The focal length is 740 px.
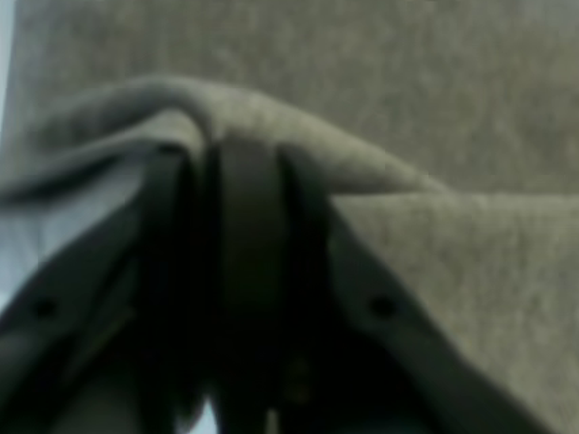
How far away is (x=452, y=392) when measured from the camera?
2.91 inches

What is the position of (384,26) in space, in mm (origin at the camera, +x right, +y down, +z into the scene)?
(34, -70, 279)

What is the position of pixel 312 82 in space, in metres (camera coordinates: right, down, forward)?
(0.007, -0.048, 0.268)

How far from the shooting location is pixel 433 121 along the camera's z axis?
26.9cm

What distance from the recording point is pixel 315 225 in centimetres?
10.2

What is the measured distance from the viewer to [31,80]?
9.95 inches

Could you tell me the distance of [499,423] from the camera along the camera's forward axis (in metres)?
0.070

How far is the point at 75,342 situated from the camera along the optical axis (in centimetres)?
7.9

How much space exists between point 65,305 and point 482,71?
226mm

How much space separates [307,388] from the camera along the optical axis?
0.100 meters

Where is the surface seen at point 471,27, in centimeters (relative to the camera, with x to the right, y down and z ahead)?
(6.7, -7.0, 28.3)

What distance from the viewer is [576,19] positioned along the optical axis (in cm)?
29.1

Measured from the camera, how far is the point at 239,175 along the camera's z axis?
10.6cm

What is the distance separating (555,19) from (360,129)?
0.090m
